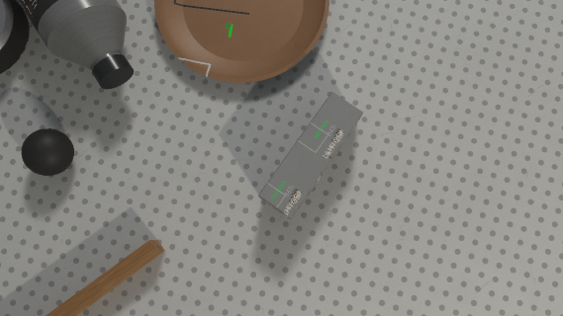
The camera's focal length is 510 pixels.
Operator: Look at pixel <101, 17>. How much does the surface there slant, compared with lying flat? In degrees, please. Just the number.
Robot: 50
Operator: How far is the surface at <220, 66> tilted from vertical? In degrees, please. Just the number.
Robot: 66
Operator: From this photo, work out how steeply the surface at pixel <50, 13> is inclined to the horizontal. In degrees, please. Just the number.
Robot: 21
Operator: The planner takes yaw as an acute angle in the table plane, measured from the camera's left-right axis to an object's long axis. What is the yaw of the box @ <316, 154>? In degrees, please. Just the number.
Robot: 55
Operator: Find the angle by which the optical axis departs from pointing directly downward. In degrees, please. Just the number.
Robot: 10
